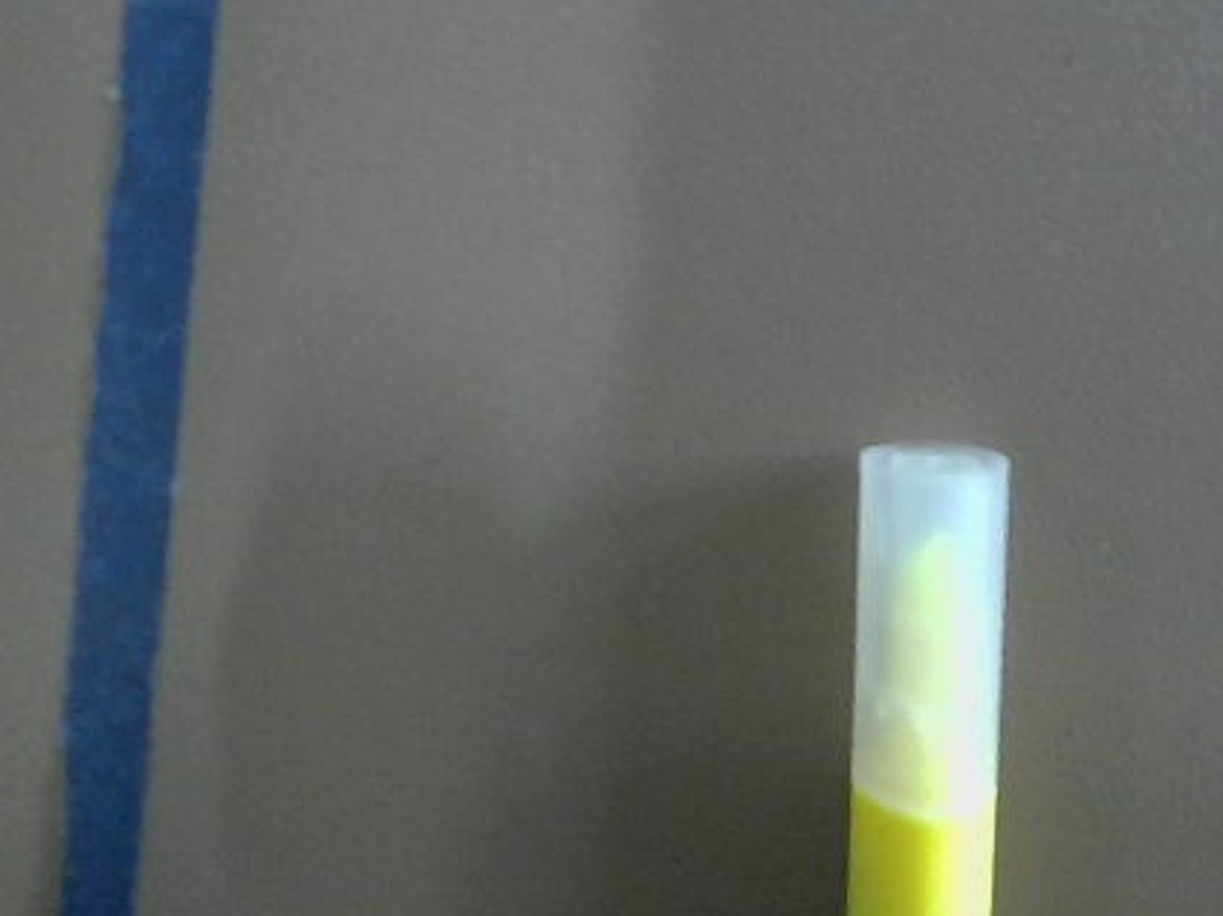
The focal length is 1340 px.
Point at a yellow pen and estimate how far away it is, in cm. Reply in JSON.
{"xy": [932, 498], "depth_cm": 14.3}
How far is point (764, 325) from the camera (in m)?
0.148
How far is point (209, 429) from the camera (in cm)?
14.8
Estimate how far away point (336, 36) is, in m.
0.145
